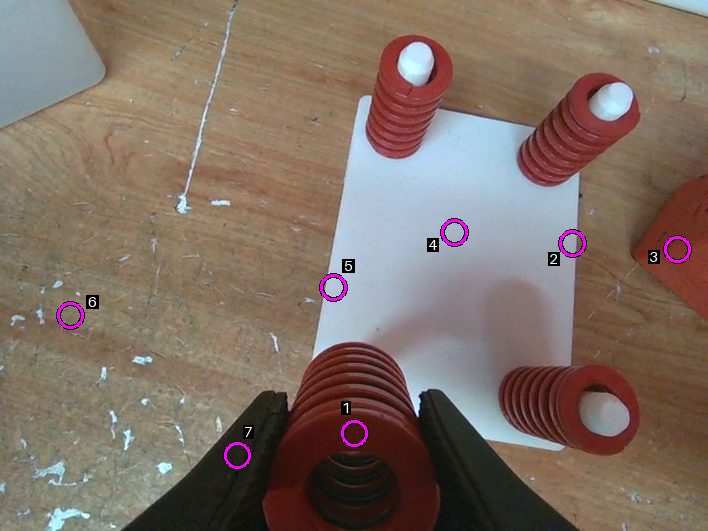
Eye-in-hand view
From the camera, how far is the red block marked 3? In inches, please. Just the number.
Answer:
7.9
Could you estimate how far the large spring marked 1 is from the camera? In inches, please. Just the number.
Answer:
3.0
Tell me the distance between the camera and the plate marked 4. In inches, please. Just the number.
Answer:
8.3
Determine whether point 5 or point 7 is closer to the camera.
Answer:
point 7
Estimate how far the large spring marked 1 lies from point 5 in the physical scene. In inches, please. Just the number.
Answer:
5.0
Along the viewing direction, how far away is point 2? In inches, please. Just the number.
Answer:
8.4
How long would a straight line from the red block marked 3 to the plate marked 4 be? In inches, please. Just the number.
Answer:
4.1
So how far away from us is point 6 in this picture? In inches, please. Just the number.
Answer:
8.0
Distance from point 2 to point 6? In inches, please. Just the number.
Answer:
9.8
